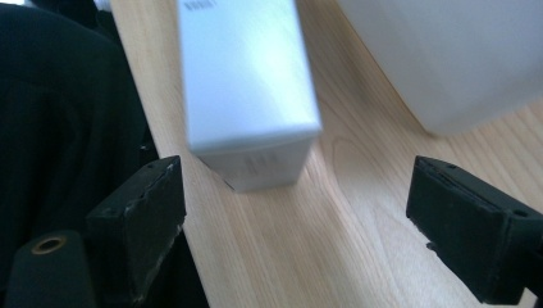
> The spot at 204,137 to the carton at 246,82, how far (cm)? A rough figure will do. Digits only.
2
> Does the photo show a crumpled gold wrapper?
No.
